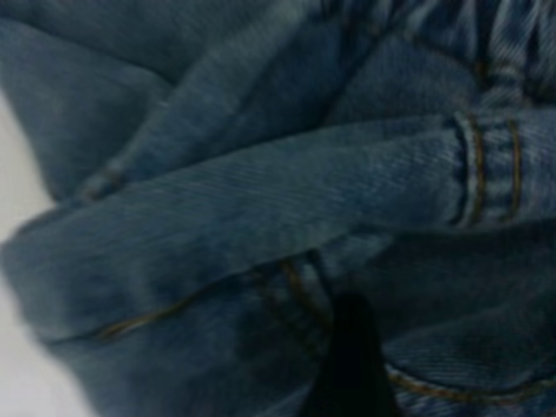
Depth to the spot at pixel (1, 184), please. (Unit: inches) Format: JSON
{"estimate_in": 7.1}
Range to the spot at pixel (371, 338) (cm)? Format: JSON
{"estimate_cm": 10.6}
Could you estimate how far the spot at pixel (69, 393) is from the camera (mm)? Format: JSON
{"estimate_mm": 191}
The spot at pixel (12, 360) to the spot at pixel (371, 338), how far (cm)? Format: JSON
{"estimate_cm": 14.5}
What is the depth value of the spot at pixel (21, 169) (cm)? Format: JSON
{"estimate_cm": 17.9}
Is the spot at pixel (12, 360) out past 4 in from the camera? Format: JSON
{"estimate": true}
